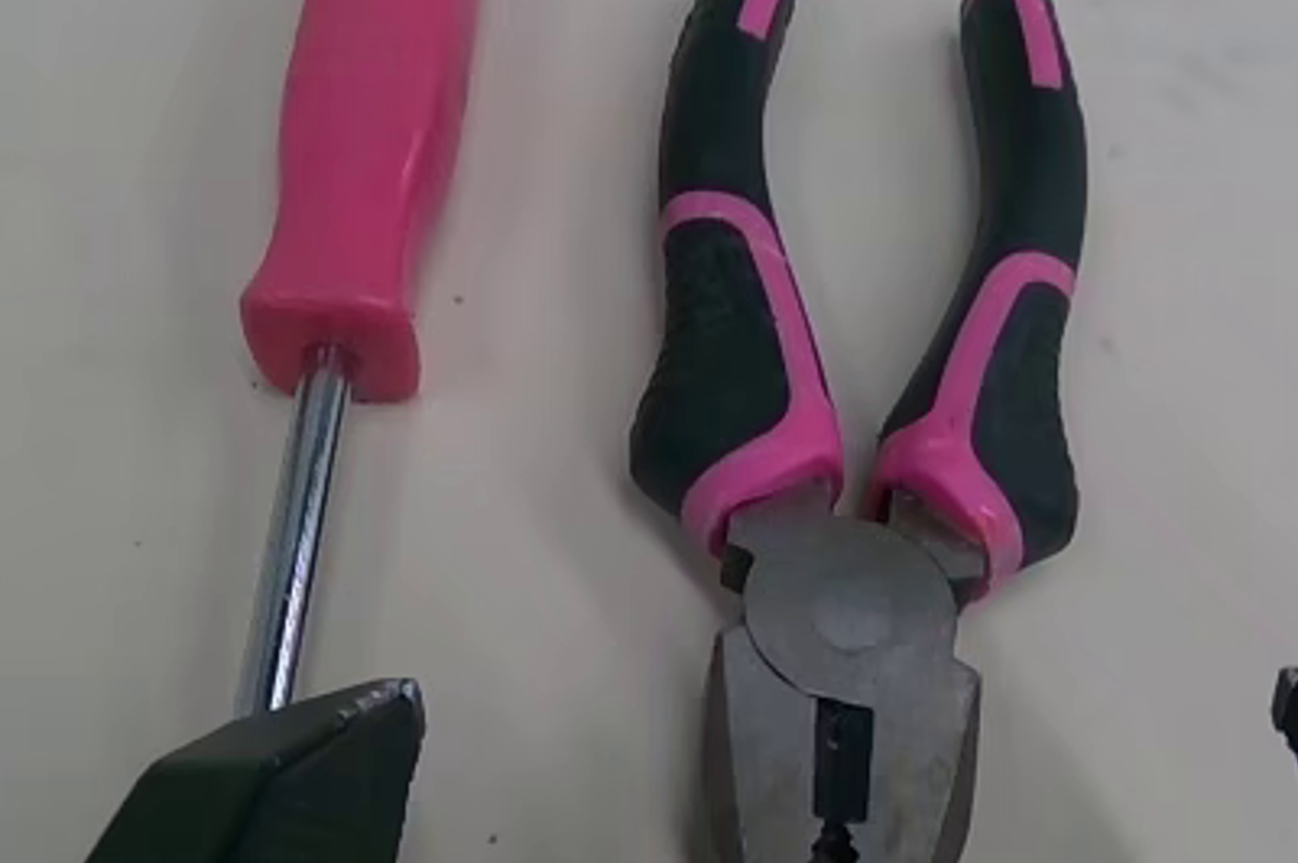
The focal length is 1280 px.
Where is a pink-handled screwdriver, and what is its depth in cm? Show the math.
Position in the image: (348, 173)
Edge pixels: (266, 252), (413, 278)
Span in pixels = √((413 - 266)² + (278 - 252)²) = 149 px
Actual span ≈ 1.6 cm
Distance from the camera = focal length · actual span / span in pixels = 1280 · 1.6 / 149 = 13.7 cm
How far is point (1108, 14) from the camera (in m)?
0.209
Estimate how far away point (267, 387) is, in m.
0.155
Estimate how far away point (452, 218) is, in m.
0.171
